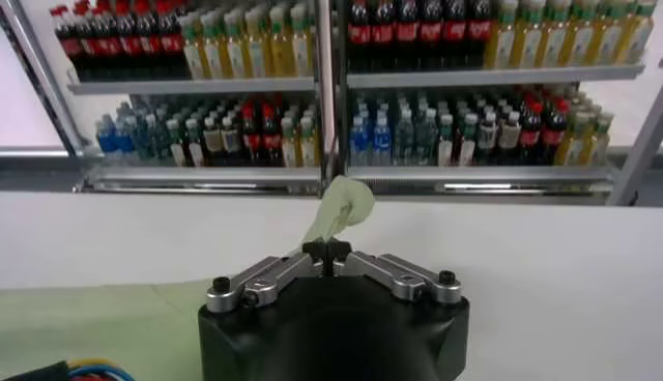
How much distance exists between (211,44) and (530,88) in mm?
1103

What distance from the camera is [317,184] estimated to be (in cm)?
124.3

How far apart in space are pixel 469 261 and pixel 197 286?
0.245m

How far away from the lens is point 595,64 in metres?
1.022

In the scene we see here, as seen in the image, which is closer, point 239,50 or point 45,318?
point 45,318

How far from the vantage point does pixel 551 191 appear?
1.180 m

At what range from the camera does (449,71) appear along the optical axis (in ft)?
3.440

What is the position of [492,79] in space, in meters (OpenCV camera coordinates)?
(0.480, -0.352, 1.042)

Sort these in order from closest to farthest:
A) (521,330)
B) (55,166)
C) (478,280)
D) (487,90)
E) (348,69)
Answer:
(521,330) < (478,280) < (348,69) < (487,90) < (55,166)

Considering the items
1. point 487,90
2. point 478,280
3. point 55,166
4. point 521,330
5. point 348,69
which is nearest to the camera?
point 521,330

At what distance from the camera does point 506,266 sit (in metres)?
0.305

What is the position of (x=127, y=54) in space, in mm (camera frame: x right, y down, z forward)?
(-695, -469, 1140)

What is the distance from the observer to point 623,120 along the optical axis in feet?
4.598

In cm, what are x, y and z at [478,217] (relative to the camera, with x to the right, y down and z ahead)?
(15.1, 2.5, 36.2)

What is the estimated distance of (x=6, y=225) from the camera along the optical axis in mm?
389

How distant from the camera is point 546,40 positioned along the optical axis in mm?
999

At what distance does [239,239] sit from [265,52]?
916mm

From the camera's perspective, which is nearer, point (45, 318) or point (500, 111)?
point (45, 318)

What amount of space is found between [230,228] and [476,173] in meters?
1.012

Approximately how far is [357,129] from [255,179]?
41.0cm

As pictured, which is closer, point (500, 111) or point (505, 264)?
point (505, 264)

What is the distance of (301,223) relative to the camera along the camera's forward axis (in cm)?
36.7

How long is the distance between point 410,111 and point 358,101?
216 millimetres
